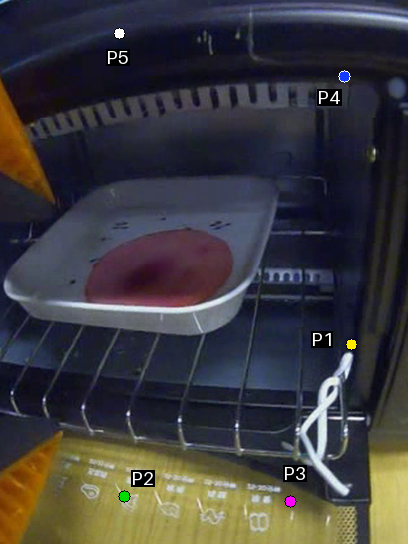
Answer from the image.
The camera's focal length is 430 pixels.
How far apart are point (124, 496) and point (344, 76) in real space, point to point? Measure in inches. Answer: Estimated: 8.3 inches.
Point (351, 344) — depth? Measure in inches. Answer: About 6.6 inches from the camera.
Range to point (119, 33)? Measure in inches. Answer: The depth is 4.2 inches.
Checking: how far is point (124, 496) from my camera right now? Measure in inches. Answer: It's about 7.6 inches away.
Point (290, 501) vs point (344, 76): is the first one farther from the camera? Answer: yes
